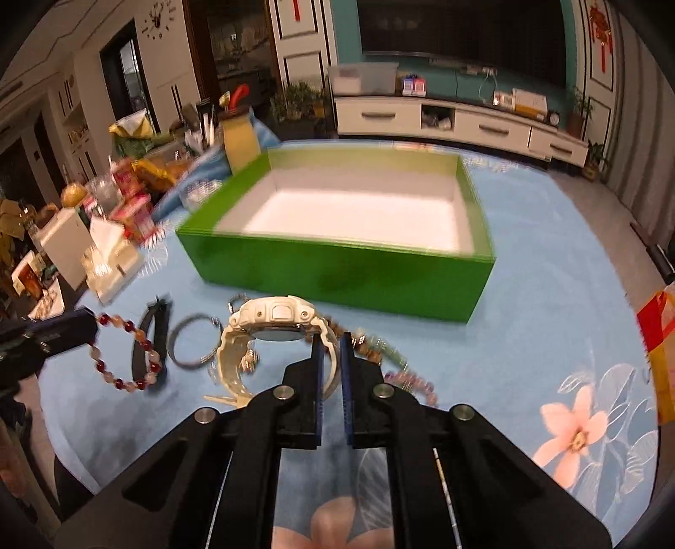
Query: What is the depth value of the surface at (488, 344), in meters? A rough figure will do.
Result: 0.18 m
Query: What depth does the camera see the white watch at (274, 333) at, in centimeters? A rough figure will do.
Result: 13 cm
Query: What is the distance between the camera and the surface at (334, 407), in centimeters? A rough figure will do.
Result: 17 cm
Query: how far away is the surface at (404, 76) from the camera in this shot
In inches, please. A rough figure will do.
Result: 55 in
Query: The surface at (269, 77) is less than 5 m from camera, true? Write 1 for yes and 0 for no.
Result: 1
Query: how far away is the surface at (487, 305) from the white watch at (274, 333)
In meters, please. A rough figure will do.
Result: 0.19 m
